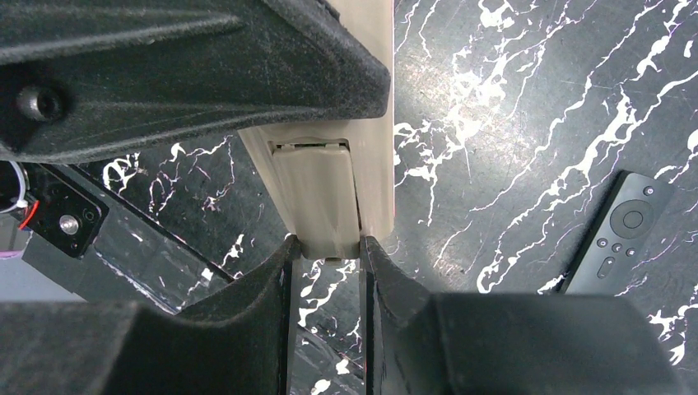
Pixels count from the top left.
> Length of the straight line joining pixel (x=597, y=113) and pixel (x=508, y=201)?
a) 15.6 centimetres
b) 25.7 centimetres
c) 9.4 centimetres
c
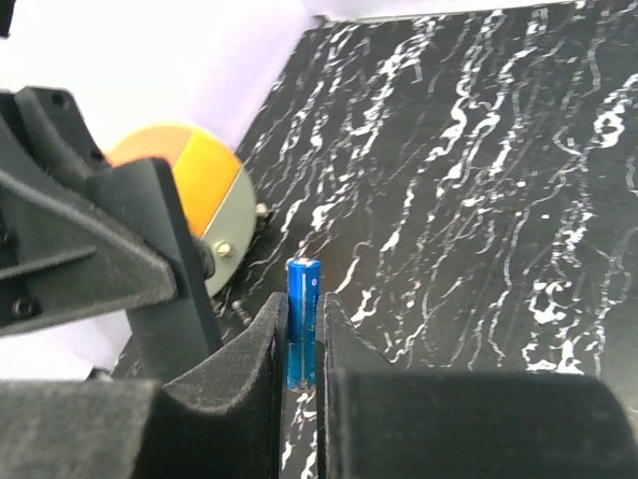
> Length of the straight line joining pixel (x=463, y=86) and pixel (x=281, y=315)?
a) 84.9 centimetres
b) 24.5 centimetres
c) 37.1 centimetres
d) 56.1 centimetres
d
